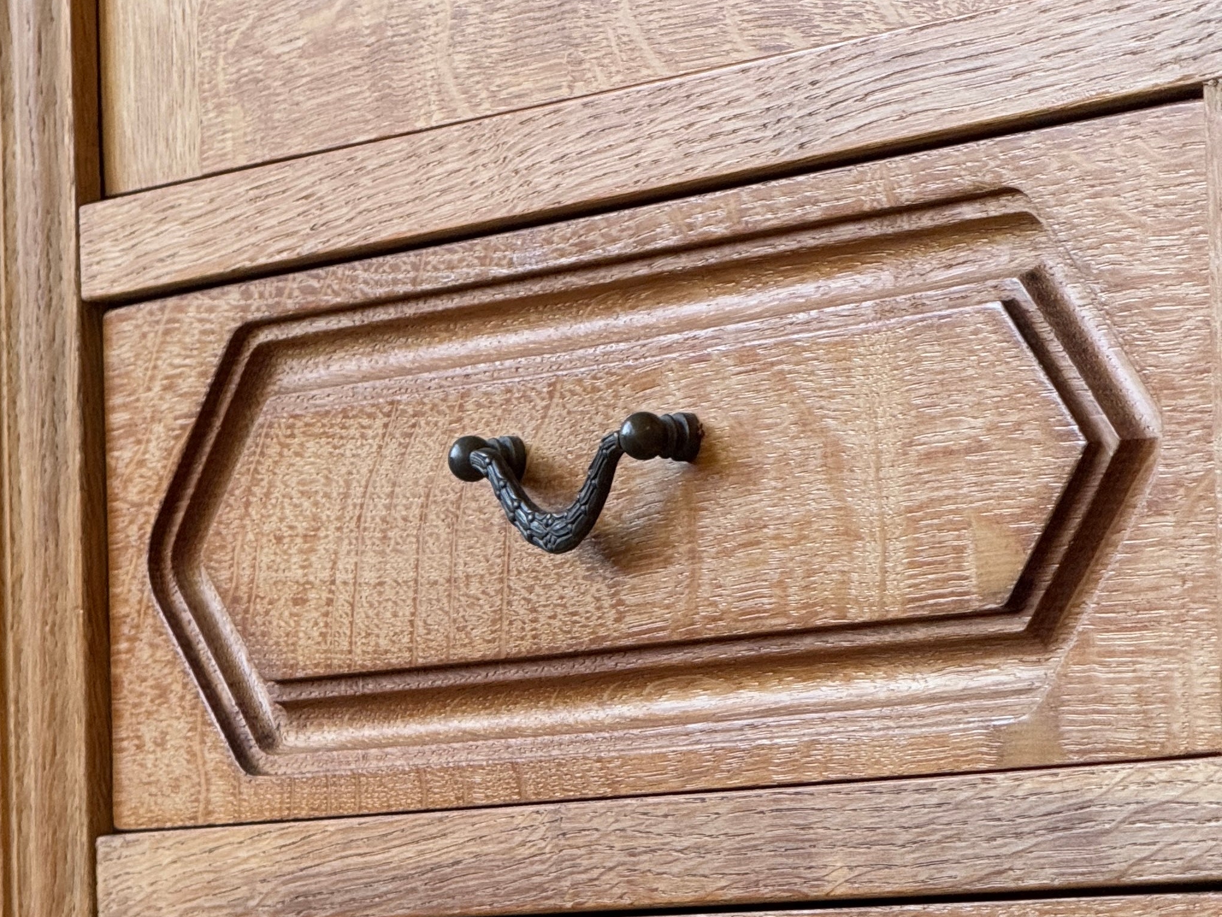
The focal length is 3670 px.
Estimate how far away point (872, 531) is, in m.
1.38
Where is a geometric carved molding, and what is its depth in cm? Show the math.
Position in the image: (803, 478)
Edge pixels: (158, 590), (1154, 415)
Apparent span = √((1154 - 158)² + (590 - 415)²) = 1011 px
True span ≈ 39.3 cm
Distance from the camera = focal length × true span / apparent span = 3670 × 39.3 / 1011 = 142.7 cm
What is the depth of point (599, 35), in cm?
146.5
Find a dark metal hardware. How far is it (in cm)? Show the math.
Position in the image: (591, 490)
Edge pixels: (460, 480), (699, 442)
Apparent span = √((699 - 460)² + (480 - 442)²) = 242 px
True span ≈ 9.3 cm
Distance from the camera = focal length × true span / apparent span = 3670 × 9.3 / 242 = 141.0 cm
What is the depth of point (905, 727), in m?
1.36
